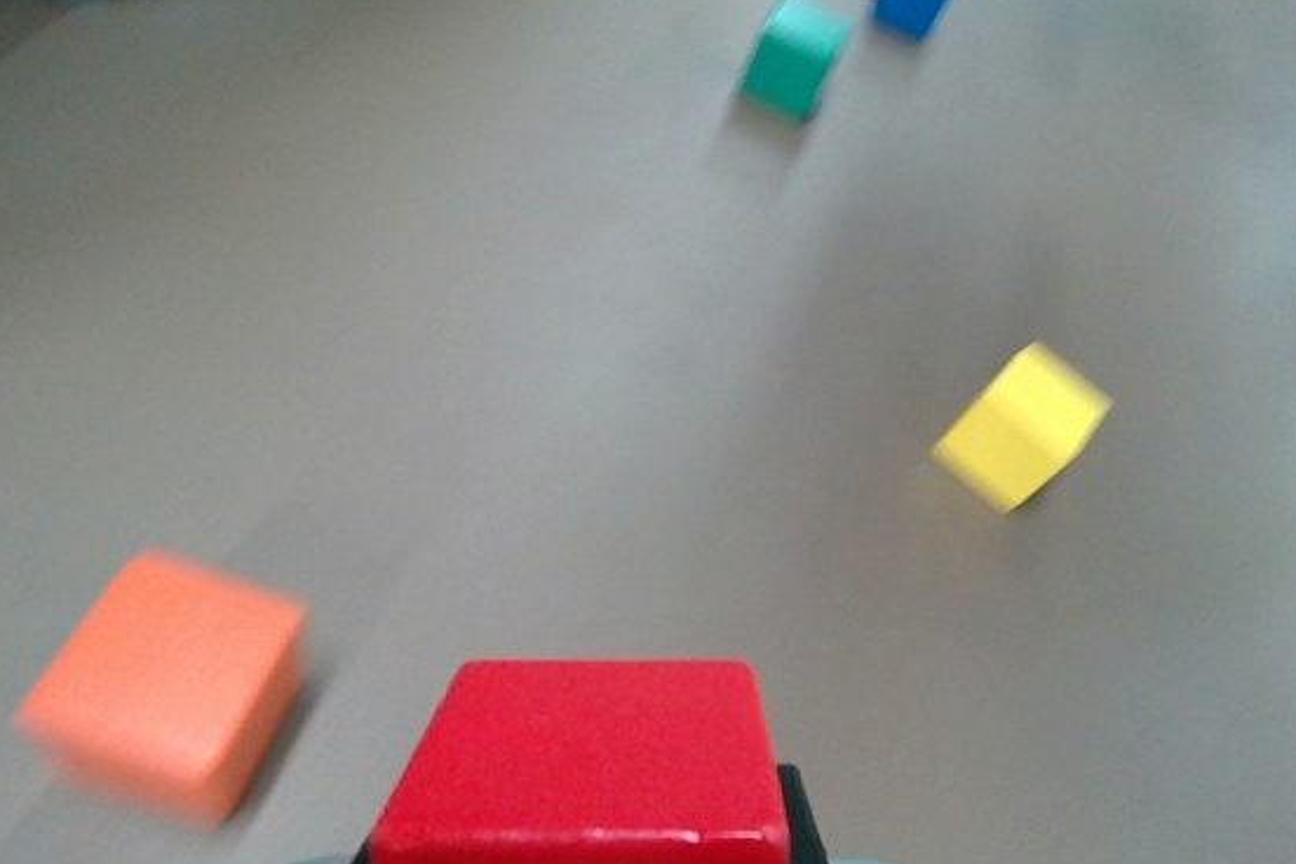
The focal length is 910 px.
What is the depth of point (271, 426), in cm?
34.9
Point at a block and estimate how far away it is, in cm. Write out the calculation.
Location: (576, 844)
Opposite edges: (369, 841), (787, 841)
Apparent size = 787 - 369 = 418 px
Real size: about 4.9 cm
Distance from the camera = focal length * real size / apparent size = 910 * 4.9 / 418 = 10.7 cm
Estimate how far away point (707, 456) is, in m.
0.41
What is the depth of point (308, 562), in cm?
32.2
